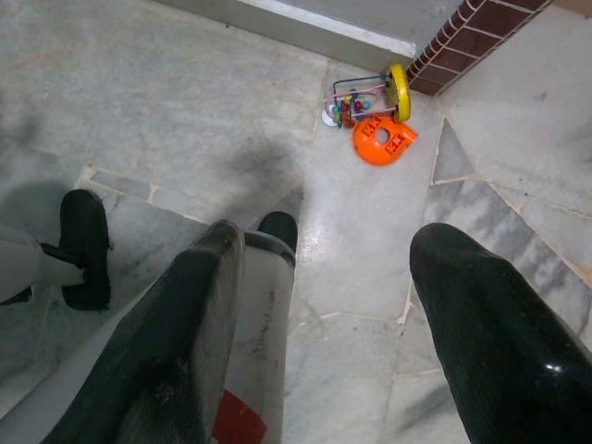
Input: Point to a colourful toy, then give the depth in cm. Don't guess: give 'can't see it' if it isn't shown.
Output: (375, 105), 62.1 cm
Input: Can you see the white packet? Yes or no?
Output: No
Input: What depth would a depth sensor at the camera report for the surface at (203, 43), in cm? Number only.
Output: 61.3
